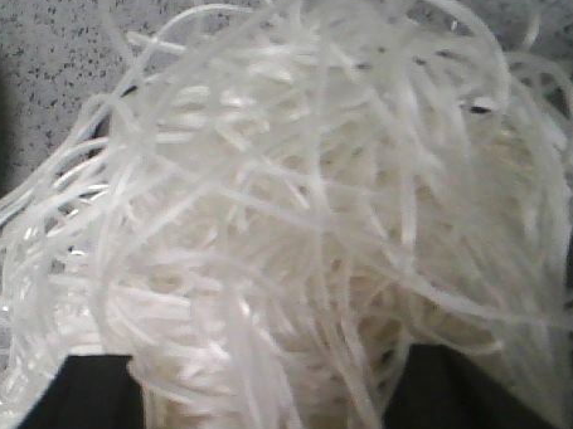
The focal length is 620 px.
Question: farther from camera: the surface at [474, 32] than the surface at [553, 362]?
[A] No
[B] Yes
Answer: [B] Yes

Question: What's the camera depth reading for the vermicelli at pixel [312, 247]?
[A] 0.083 metres
[B] 0.117 metres
[C] 0.059 metres
Answer: [B] 0.117 metres

Question: how far is it the vermicelli at pixel [312, 247] to the surface at [189, 273]
[A] 0.024 metres
[B] 0.049 metres
Answer: [A] 0.024 metres

Question: Given the surface at [150, 61] and the surface at [462, 279], return the one farther from the camera.
[A] the surface at [462, 279]
[B] the surface at [150, 61]
Answer: [B] the surface at [150, 61]

Question: What's the depth to the surface at [189, 273]?
[A] 0.504 metres
[B] 0.055 metres
[C] 0.115 metres
[D] 0.241 metres
Answer: [C] 0.115 metres

